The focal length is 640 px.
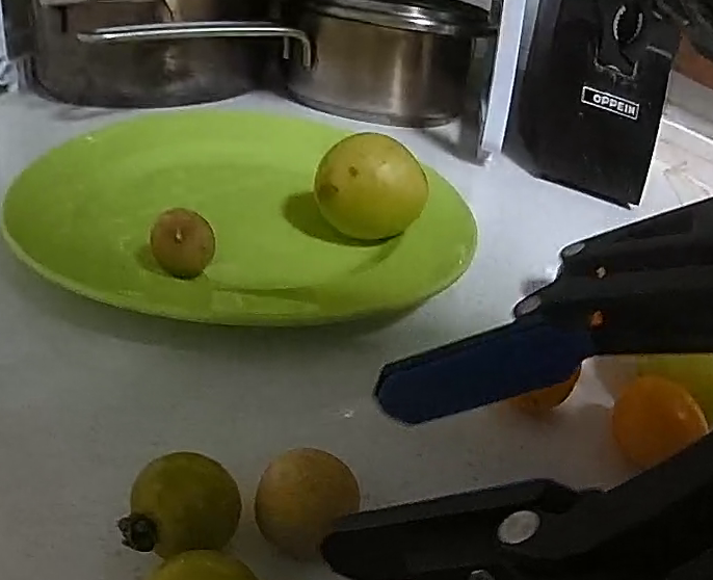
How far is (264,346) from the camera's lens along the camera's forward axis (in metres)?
0.232

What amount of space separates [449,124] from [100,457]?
41.4 cm

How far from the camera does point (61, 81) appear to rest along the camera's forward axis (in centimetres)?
43.7

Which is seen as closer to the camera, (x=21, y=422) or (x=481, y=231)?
(x=21, y=422)

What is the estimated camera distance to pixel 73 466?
169mm

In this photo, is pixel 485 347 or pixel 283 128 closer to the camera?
pixel 485 347

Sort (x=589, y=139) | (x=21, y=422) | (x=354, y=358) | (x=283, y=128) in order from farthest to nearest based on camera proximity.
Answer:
(x=589, y=139) > (x=283, y=128) > (x=354, y=358) > (x=21, y=422)

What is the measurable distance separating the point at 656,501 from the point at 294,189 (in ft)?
0.895

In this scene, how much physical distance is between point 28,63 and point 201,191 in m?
0.286

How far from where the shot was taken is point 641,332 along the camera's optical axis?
0.147 meters

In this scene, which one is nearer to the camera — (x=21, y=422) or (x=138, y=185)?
(x=21, y=422)

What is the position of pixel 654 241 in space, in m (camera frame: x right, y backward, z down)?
(0.080, -0.159, -0.017)

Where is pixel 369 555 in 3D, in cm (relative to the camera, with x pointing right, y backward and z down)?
(0.4, -12.5, 5.4)

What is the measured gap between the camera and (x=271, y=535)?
151 millimetres

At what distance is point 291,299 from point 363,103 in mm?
274

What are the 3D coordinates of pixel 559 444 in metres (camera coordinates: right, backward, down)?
(0.075, -0.218, 0.050)

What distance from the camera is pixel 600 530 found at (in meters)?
0.092

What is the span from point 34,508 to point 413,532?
4.26 inches

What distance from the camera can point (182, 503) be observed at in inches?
5.60

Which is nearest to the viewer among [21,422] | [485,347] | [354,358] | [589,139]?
[485,347]

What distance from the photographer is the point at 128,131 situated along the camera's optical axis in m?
0.350

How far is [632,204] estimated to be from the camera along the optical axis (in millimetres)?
439

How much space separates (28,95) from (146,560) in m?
0.454
